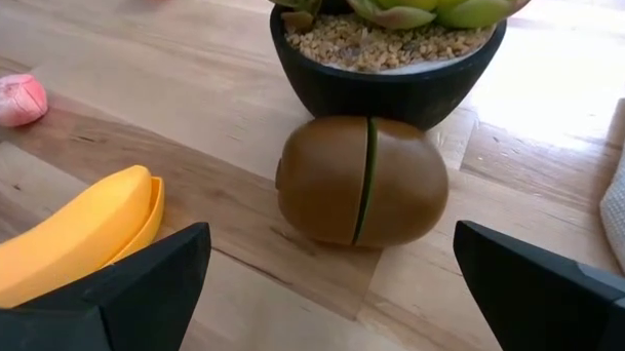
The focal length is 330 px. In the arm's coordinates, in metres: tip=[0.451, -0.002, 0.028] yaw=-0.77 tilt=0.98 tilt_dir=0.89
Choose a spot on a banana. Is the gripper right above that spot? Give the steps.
Banana: at (68, 248)
Spot straight below the gripper: (342, 273)
Gap right in the picture ≈ -0.101 m
Gap up in the picture ≈ 0.002 m
Picture right, in the arm's axes = (cos(yaw), sin(yaw)) = (cos(-0.77), sin(-0.77)) = (0.718, -0.696)
Picture up, in the arm's axes = (-sin(yaw), cos(yaw)) = (0.696, 0.718)
Move = gap right × picture right + gap up × picture up = -0.101 × (0.718, -0.696) + 0.002 × (0.696, 0.718) = (-0.071, 0.072) m
New position = tip + move = (0.451, -0.002) + (-0.071, 0.072) = (0.380, 0.070) m
Distance to move = √((-0.071)² + 0.072²) = 0.101 m
Lined up (within 0.02 m)? 0.101 ≥ 0.02, so no
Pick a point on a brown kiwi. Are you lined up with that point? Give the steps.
Brown kiwi: at (365, 194)
Spot straight below the gripper: (342, 273)
Gap right in the picture ≈ 0.011 m
Gap up in the picture ≈ 0.013 m
Picture right, in the arm's axes = (cos(yaw), sin(yaw)) = (cos(-0.77), sin(-0.77)) = (0.718, -0.696)
Picture up, in the arm's axes = (-sin(yaw), cos(yaw)) = (0.696, 0.718)
Move = gap right × picture right + gap up × picture up = 0.011 × (0.718, -0.696) + 0.013 × (0.696, 0.718) = (0.017, 0.002) m
New position = tip + move = (0.451, -0.002) + (0.017, 0.002) = (0.468, 0.000) m
Distance to move = √(0.017² + 0.002²) = 0.017 m
Lined up (within 0.02 m)? 0.017 < 0.02, so yes
